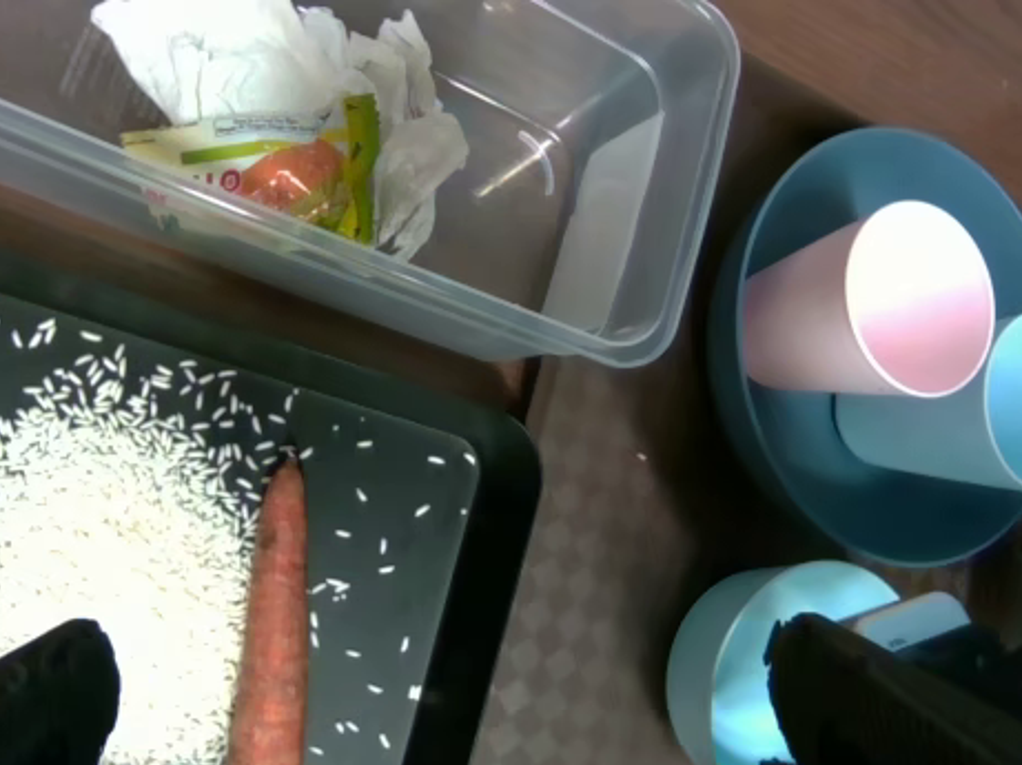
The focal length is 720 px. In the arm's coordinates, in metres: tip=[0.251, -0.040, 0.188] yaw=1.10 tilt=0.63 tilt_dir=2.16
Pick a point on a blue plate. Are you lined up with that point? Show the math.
Blue plate: at (912, 519)
Spot straight below the gripper: (272, 530)
Error right in the image ~ 0.298 m
Error up in the image ~ -0.001 m
Image right, in the arm's axes = (cos(yaw), sin(yaw)) = (cos(1.10), sin(1.10)) = (0.454, 0.891)
Image up, in the arm's axes = (-sin(yaw), cos(yaw)) = (-0.891, 0.454)
Move = error right * image right + error up * image up = 0.298 * (0.454, 0.891) + (-0.001) * (-0.891, 0.454) = (0.136, 0.265) m
Goal = tip + move = (0.251, -0.040) + (0.136, 0.265) = (0.387, 0.225) m
Length of the move = sqrt(0.136**2 + 0.265**2) = 0.298 m
Lined up (within 0.02 m)? 0.298 >= 0.02, so no
